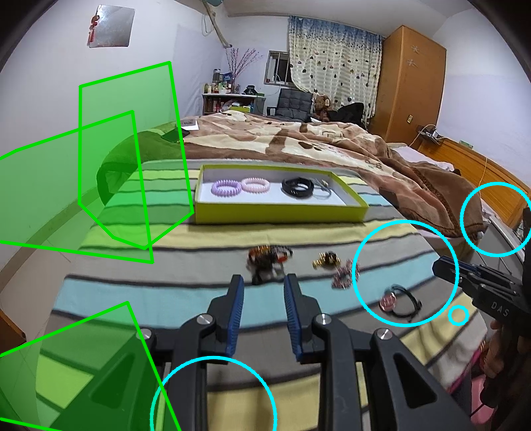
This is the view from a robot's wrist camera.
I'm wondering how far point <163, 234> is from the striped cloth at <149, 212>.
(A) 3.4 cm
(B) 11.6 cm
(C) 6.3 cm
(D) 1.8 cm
(C) 6.3 cm

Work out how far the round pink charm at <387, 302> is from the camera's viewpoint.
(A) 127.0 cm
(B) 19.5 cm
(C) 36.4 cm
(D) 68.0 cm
(B) 19.5 cm

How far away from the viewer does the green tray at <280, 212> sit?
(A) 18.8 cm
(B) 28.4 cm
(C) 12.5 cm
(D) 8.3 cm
(B) 28.4 cm

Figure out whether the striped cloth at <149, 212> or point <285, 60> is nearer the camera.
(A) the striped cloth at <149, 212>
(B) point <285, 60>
(A) the striped cloth at <149, 212>

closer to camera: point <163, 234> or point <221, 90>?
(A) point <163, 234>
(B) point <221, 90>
(A) point <163, 234>

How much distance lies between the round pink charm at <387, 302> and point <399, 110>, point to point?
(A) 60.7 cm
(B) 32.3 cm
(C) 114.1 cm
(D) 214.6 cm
(D) 214.6 cm

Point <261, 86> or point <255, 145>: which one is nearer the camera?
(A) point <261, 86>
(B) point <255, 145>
(B) point <255, 145>

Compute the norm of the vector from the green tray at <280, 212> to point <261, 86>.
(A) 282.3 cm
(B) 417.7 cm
(A) 282.3 cm

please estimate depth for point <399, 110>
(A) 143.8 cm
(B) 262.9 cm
(A) 143.8 cm

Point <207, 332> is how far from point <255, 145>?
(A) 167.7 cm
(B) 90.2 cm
(B) 90.2 cm

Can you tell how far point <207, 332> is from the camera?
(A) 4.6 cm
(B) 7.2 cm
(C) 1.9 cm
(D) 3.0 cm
(B) 7.2 cm

